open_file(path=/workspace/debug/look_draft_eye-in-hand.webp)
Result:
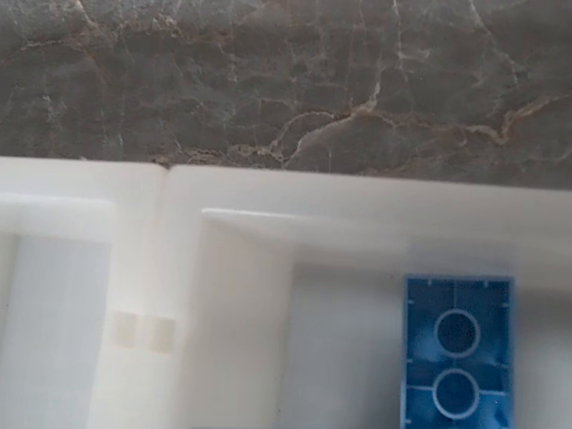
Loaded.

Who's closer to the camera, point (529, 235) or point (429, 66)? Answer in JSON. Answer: {"answer": "point (529, 235)"}
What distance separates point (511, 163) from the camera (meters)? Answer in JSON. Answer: {"answer_m": 0.168}
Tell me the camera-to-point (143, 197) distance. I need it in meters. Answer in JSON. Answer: {"answer_m": 0.115}
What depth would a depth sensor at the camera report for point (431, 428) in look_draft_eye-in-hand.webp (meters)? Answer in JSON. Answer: {"answer_m": 0.138}
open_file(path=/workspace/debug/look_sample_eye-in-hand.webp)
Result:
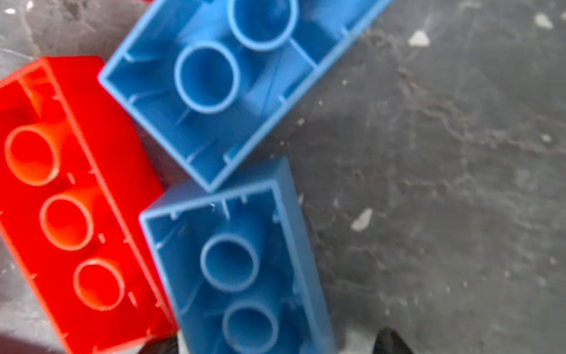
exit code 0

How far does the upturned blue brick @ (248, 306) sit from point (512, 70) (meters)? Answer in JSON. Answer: {"answer_m": 0.080}
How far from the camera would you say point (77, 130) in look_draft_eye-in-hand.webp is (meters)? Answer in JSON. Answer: {"answer_m": 0.223}
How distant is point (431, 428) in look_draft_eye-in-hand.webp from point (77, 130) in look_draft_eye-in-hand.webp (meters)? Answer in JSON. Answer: {"answer_m": 0.179}
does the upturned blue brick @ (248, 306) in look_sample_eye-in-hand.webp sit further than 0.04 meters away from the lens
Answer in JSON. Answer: {"answer": true}
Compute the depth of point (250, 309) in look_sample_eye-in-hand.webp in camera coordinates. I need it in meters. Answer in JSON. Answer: {"answer_m": 0.090}
